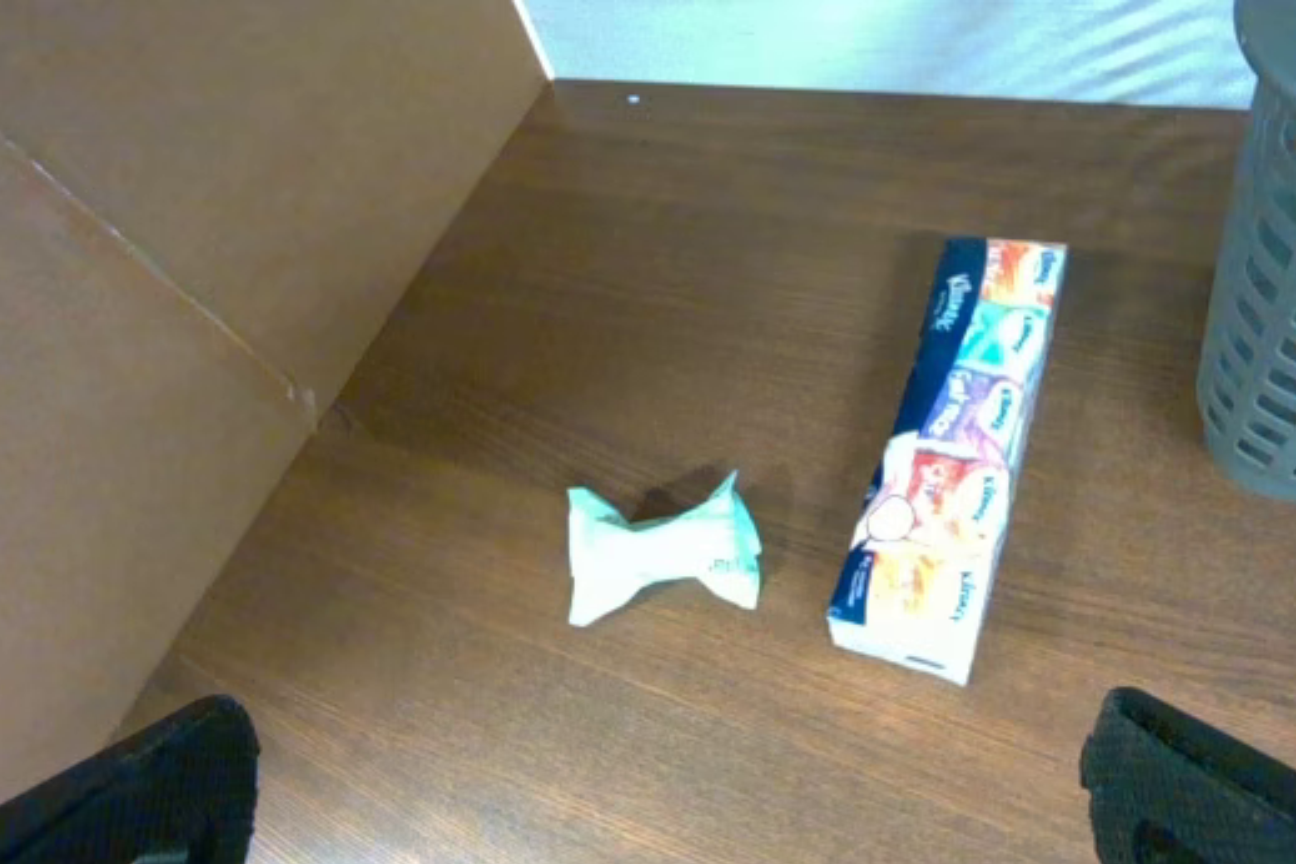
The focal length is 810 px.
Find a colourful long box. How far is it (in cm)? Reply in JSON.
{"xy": [907, 608], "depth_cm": 40.4}
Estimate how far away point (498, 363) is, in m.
0.638
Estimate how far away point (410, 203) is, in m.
0.696
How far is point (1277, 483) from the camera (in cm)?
41.8
